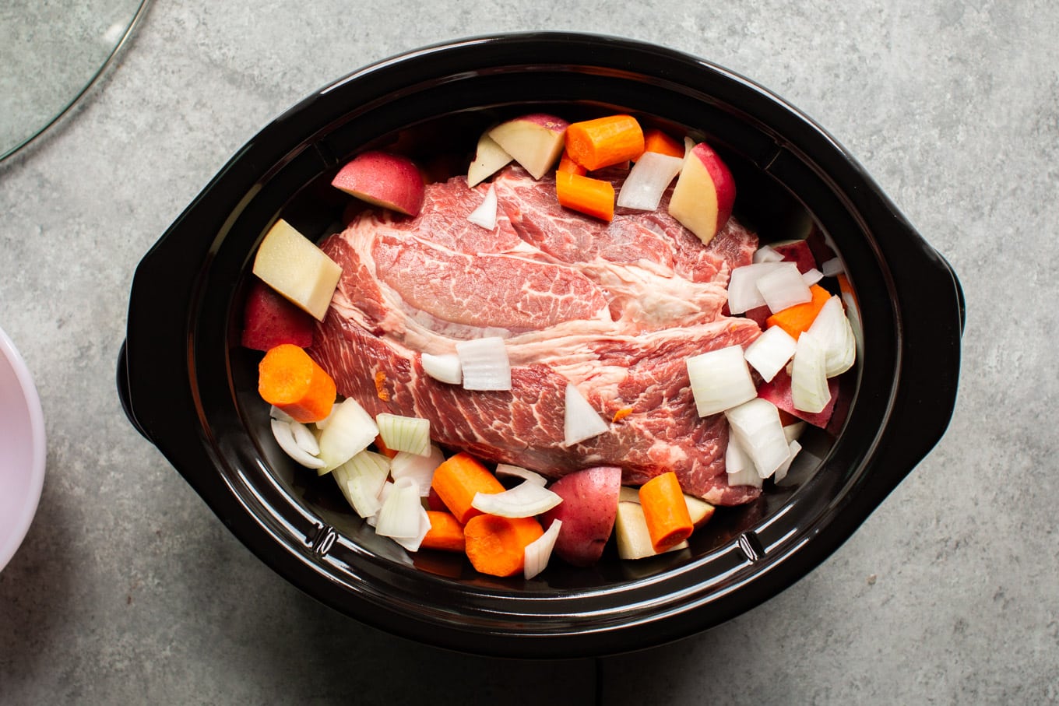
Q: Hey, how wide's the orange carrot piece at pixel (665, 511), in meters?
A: 0.019 m
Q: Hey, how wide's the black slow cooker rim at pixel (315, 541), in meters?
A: 0.253 m
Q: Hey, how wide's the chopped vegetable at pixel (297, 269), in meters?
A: 0.027 m
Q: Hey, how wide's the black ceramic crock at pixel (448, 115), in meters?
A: 0.261 m
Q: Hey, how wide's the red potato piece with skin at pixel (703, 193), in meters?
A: 0.027 m
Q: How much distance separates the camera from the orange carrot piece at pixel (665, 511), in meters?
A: 0.470 m
